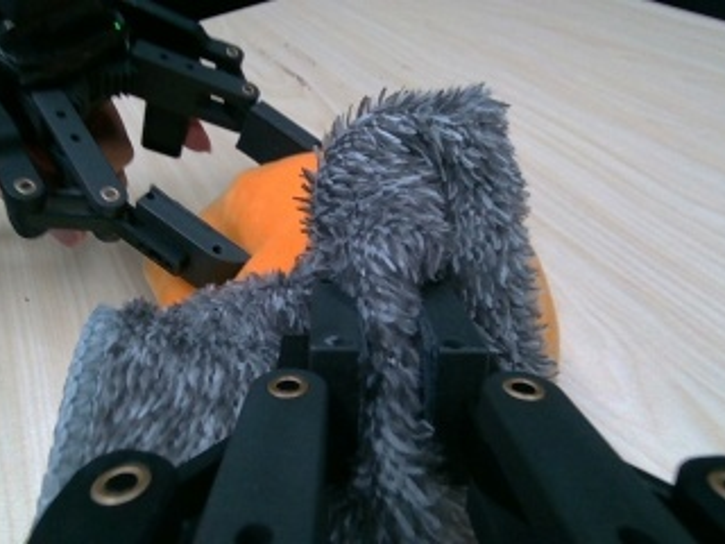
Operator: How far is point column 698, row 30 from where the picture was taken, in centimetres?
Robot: 43.3
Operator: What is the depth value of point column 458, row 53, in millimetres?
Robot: 424
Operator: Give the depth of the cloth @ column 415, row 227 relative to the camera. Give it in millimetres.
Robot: 91
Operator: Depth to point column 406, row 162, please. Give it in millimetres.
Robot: 98
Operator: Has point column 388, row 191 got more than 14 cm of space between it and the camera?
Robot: No.
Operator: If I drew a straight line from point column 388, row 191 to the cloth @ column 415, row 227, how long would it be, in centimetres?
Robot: 1.0
